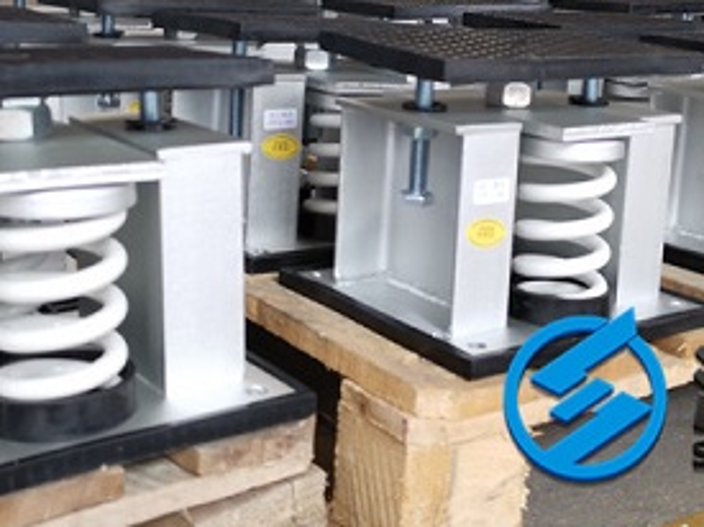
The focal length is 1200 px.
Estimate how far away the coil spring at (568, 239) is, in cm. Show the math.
Endpoints: (573, 141), (557, 317)
Real span ≈ 13.6 cm
Span in pixels = sqrt((573 - 557)^2 + (317 - 141)^2) = 177 px
Depth = focal length * real span / span in pixels = 1200 * 13.6 / 177 = 92.2 cm
